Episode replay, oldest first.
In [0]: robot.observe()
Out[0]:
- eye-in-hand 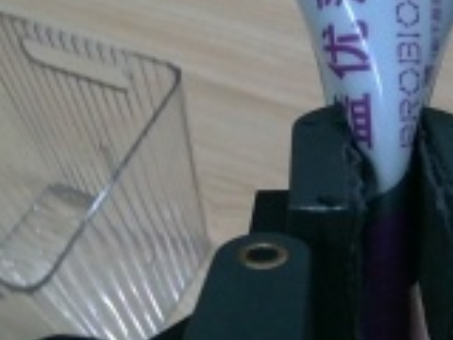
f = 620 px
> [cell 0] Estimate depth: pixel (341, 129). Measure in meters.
Approximately 0.092 meters
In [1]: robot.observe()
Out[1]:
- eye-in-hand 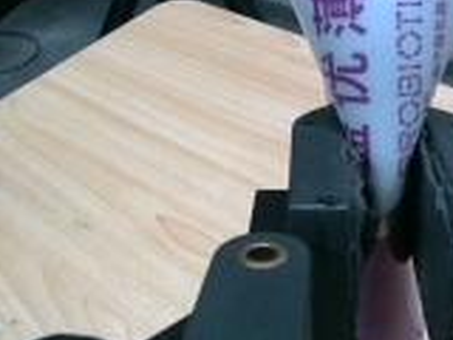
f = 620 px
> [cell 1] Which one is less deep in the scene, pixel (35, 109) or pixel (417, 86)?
Pixel (417, 86)
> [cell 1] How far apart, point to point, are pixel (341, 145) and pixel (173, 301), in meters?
Approximately 0.220 meters
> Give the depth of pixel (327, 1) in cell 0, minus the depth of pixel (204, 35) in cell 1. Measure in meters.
-0.376 meters
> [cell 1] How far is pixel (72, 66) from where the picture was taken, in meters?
Approximately 0.448 meters
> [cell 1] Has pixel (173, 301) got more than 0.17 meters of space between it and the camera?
Yes
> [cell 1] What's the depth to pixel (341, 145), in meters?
Approximately 0.088 meters
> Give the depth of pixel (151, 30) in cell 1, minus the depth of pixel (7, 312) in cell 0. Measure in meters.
0.240 meters
